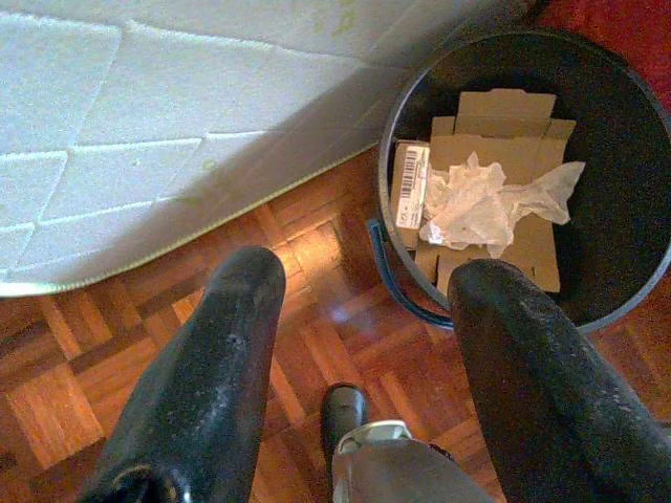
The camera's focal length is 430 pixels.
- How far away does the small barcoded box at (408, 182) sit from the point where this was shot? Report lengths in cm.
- The camera is 50.8 cm from the small barcoded box at (408, 182).
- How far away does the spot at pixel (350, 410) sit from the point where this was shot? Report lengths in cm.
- The camera is 59.5 cm from the spot at pixel (350, 410).
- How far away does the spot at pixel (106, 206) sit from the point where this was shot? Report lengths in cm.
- The camera is 38.9 cm from the spot at pixel (106, 206).
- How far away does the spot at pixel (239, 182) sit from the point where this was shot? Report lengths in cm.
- The camera is 50.9 cm from the spot at pixel (239, 182).
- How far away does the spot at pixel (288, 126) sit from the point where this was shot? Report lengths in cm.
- The camera is 43.0 cm from the spot at pixel (288, 126).
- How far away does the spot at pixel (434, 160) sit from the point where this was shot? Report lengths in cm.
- The camera is 52.8 cm from the spot at pixel (434, 160).
